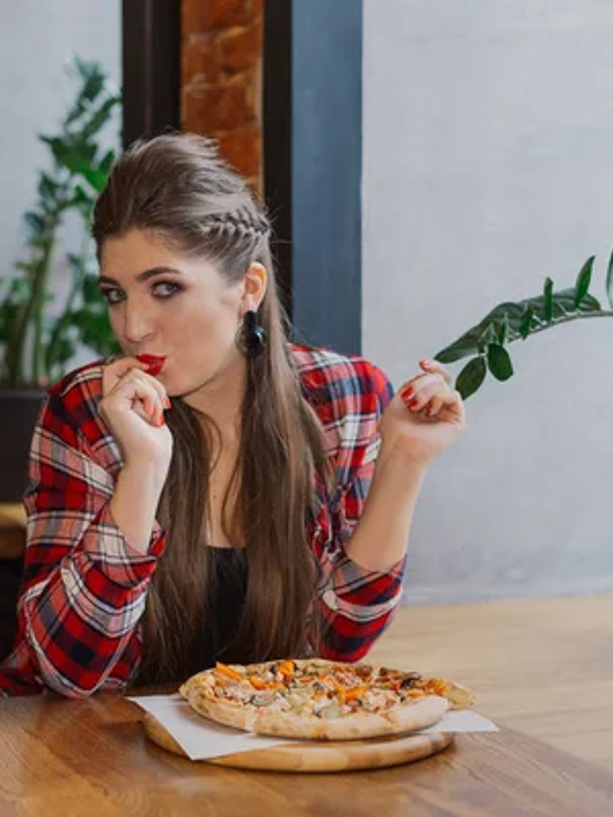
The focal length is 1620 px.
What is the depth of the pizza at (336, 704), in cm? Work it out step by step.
Endpoints: (181, 695), (460, 697)
Physical size ≈ 26.2 cm
Size in pixels = √((460 - 181)² + (697 - 695)²) = 279 px
Depth = focal length · physical size / size in pixels = 1620 · 26.2 / 279 = 152.1 cm
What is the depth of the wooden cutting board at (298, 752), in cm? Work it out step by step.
Endpoints: (142, 726), (449, 746)
Physical size ≈ 26.7 cm
Size in pixels = √((449 - 142)² + (746 - 726)²) = 308 px
Depth = focal length · physical size / size in pixels = 1620 · 26.7 / 308 = 140.4 cm
